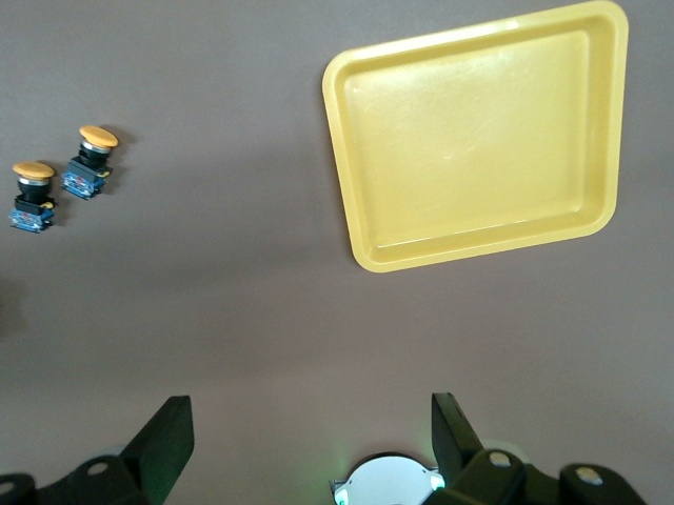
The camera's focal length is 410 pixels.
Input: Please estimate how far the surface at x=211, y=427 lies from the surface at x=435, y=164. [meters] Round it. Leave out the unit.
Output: 0.52
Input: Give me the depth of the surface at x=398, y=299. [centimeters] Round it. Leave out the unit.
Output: 57
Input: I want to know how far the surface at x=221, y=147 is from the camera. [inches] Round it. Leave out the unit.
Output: 19
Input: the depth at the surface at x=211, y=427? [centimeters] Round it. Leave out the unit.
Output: 64
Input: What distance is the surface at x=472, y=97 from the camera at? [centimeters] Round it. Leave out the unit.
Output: 48
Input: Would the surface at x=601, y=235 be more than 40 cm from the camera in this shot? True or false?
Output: True.
